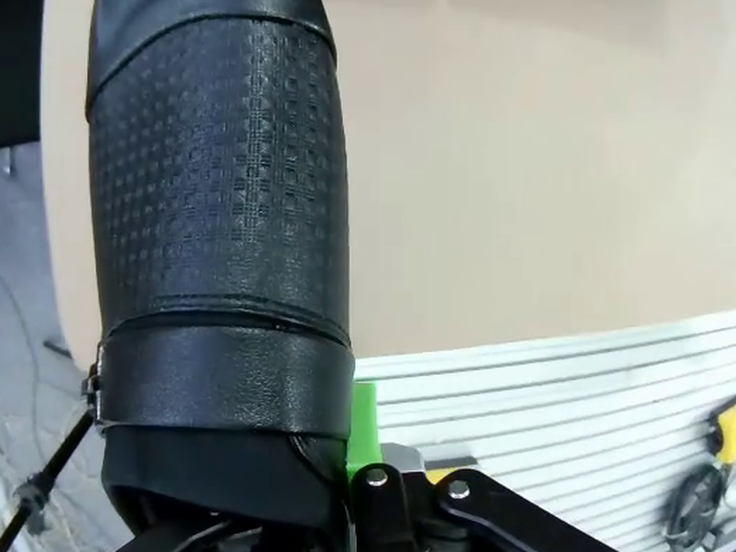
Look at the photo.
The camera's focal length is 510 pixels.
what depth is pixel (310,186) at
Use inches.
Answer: About 4.4 inches.
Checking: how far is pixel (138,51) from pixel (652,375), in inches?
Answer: About 27.6 inches.
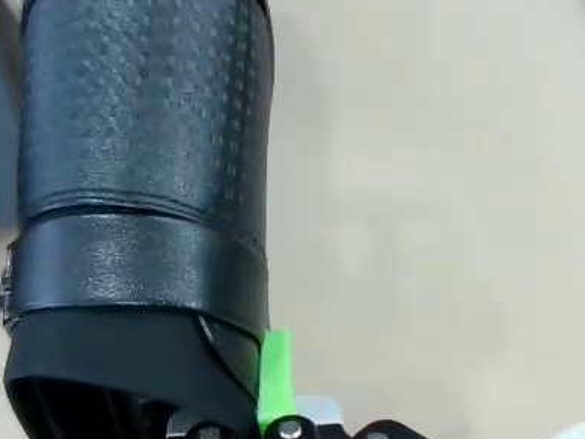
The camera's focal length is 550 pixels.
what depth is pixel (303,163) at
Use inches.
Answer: About 16.1 inches.
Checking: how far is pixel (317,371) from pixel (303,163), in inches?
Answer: About 6.1 inches.
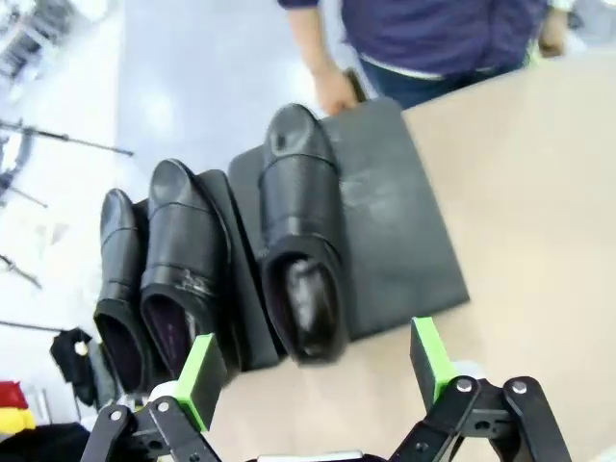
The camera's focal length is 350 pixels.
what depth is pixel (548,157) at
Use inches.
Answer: About 15.9 inches.
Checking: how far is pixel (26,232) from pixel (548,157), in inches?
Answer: About 125.4 inches.
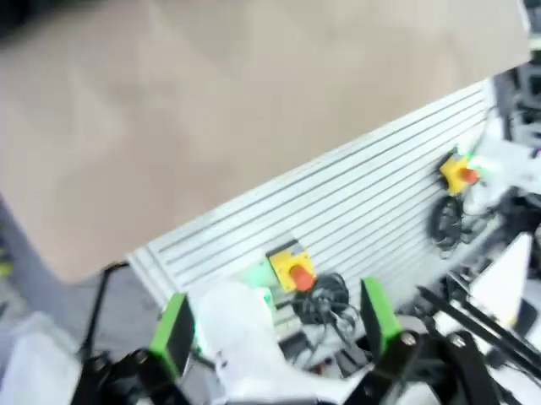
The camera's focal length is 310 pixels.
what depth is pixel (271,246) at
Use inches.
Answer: About 24.8 inches.
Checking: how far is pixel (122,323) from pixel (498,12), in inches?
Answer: About 75.6 inches.
